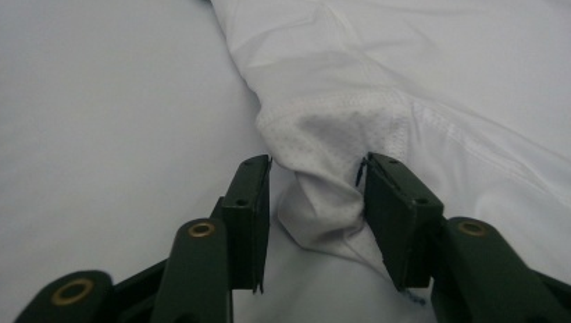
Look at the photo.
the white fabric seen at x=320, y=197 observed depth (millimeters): 90
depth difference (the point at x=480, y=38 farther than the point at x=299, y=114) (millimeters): 61
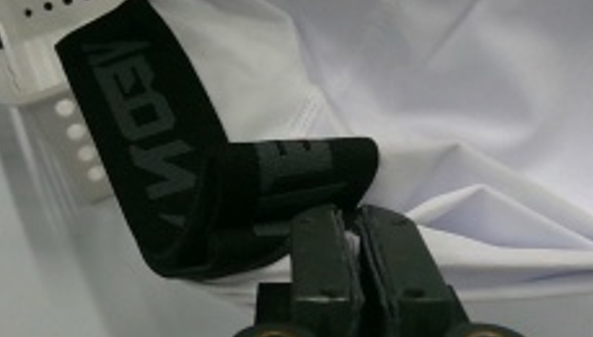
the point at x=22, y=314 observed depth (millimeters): 270
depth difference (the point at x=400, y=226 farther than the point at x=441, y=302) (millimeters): 23
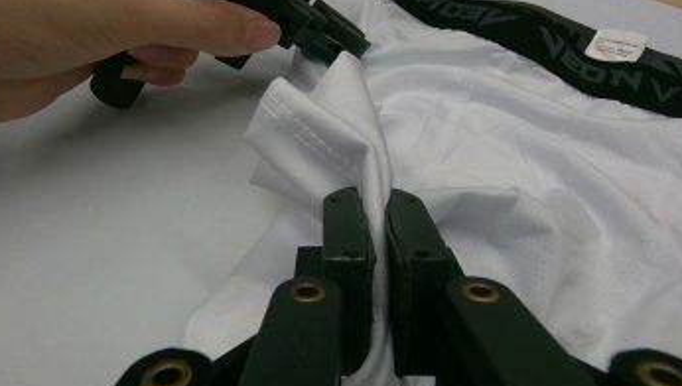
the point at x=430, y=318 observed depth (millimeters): 79
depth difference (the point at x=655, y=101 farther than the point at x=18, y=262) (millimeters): 67
